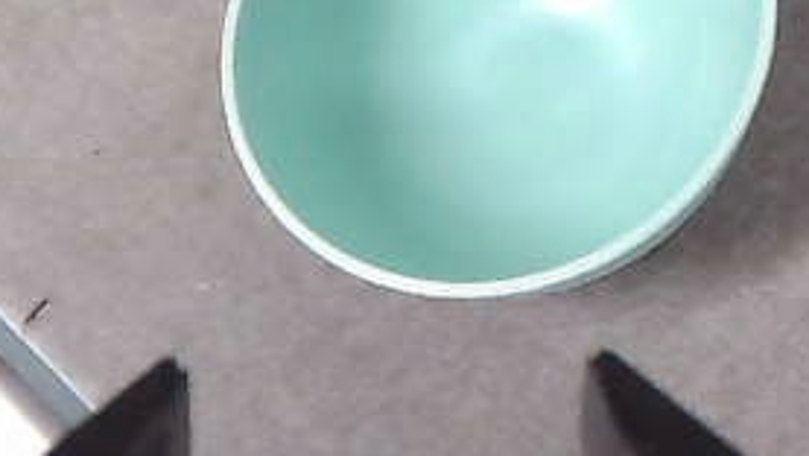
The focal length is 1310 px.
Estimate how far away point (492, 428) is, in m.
0.300
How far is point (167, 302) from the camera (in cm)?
33.9
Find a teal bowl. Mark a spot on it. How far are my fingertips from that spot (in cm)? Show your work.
Where the fingertips would meet: at (389, 400), depth ≈ 12.3 cm
Teal bowl: at (495, 57), depth ≈ 33.3 cm
Ahead = object depth - fingertip depth = 33.3 - 12.3 = 21.0 cm
Right of the fingertips ≈ 2.8 cm
Down from the fingertips ≈ -3.6 cm
Distance = sqrt(ahead^2 + right^2 + down^2) = sqrt(21.0^2 + 2.8^2 + (-3.6)^2) = 21.5 cm
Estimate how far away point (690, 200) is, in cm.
25.6
